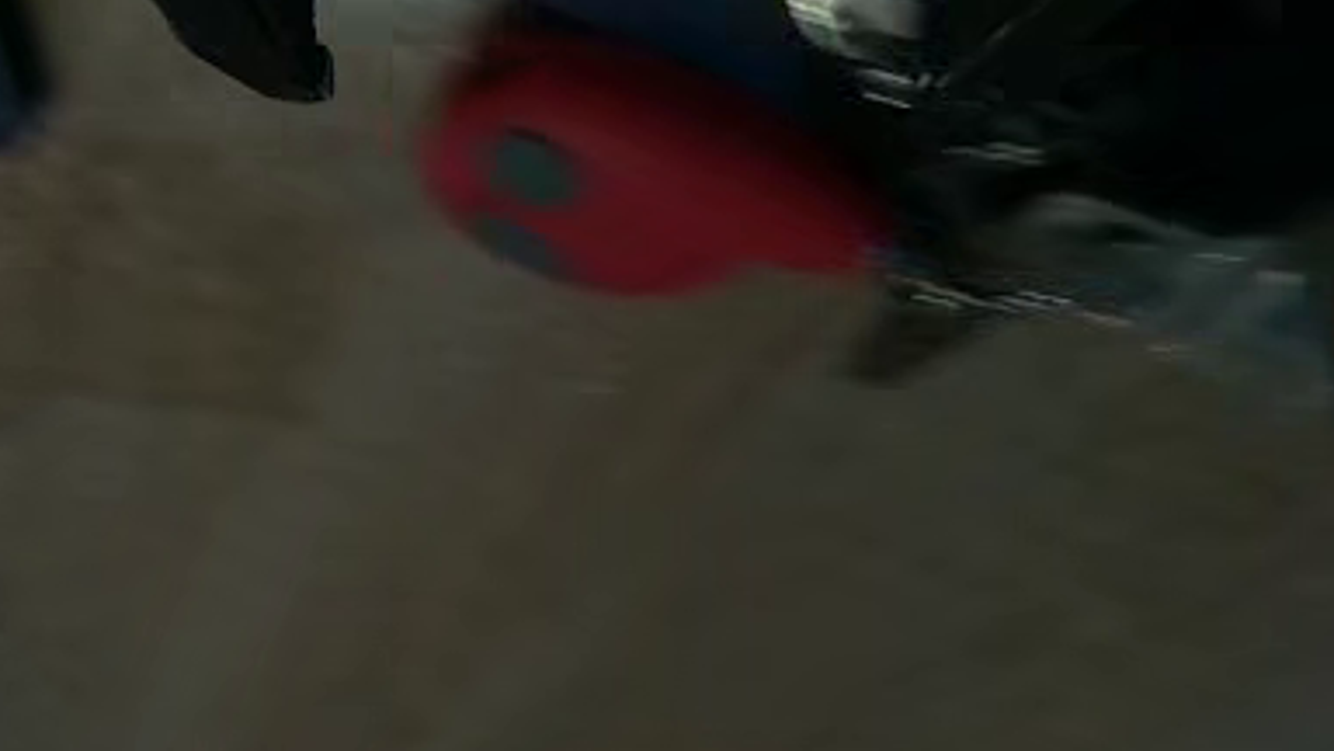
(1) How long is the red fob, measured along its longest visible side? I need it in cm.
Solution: Approximately 5 cm.
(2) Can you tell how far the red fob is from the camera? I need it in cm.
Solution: Approximately 15 cm.
